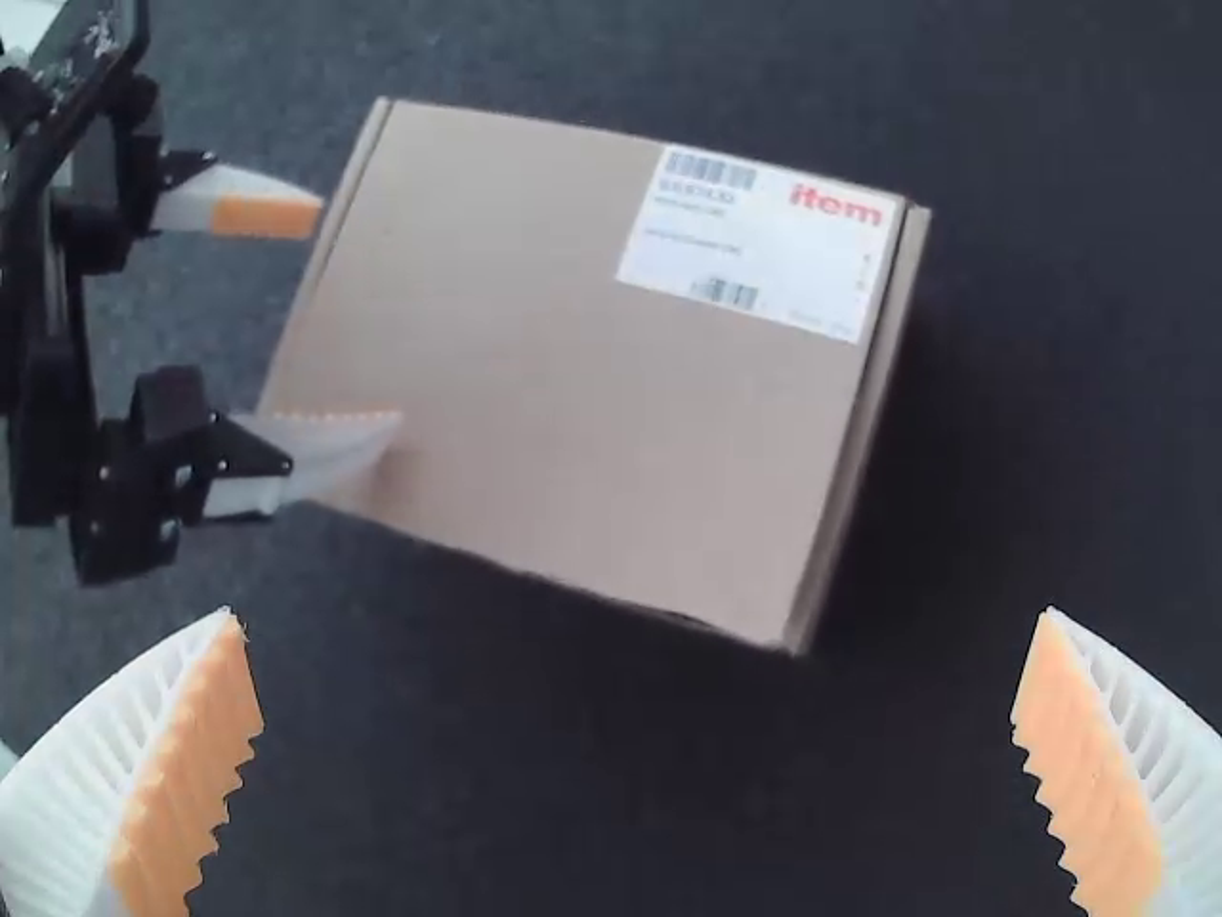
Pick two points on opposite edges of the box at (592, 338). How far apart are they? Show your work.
Actual size ≈ 12.6 cm
Opposite edges: (522, 570), (653, 143)
Apparent size = √((653 - 522)² + (570 - 143)²) = 447 px
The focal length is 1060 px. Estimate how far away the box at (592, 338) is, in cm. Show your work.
Depth = focal length × actual size / apparent size = 1060 × 12.6 / 447 = 29.9 cm
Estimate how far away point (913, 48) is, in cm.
37.6
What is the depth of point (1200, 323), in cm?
33.6
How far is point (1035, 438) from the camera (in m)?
0.34
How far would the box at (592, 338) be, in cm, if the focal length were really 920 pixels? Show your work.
Depth = focal length × actual size / apparent size = 920 × 12.6 / 447 = 25.9 cm
